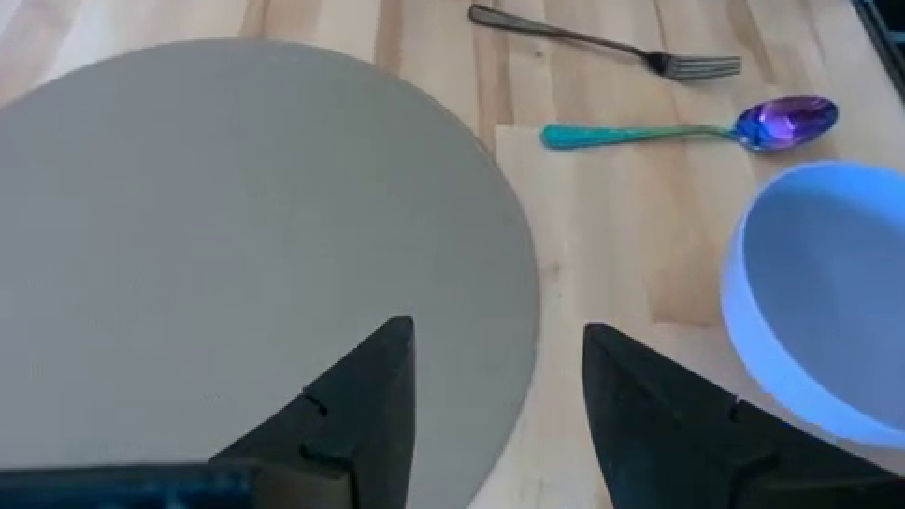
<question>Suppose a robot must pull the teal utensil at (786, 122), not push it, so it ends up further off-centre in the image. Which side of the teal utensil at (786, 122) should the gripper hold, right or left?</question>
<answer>right</answer>
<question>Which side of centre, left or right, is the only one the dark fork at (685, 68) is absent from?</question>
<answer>left</answer>
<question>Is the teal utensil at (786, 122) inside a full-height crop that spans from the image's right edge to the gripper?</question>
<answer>yes</answer>
